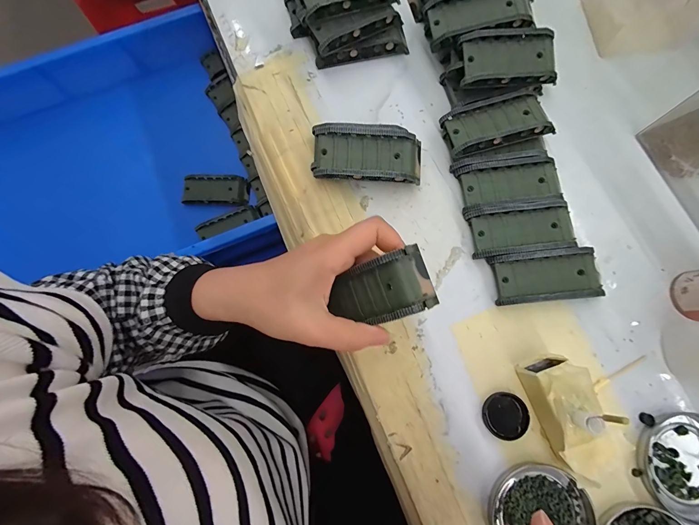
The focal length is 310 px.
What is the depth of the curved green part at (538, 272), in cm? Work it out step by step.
Edges: (494, 282), (598, 271)
Actual span: about 9.1 cm
Span in the image = sqrt((598 - 494)^2 + (282 - 271)^2) = 105 px
Depth = focal length * actual span / span in the image = 310 * 9.1 / 105 = 26.9 cm
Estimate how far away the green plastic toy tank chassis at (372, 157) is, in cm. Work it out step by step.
Edges: (314, 148), (420, 155)
Actual span: about 9.9 cm
Span in the image = sqrt((420 - 314)^2 + (155 - 148)^2) = 106 px
Depth = focal length * actual span / span in the image = 310 * 9.9 / 106 = 29.0 cm
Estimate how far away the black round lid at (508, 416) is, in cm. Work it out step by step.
Edges: (505, 392), (505, 440)
Actual span: about 4.0 cm
Span in the image = 440 - 392 = 48 px
Depth = focal length * actual span / span in the image = 310 * 4.0 / 48 = 25.8 cm
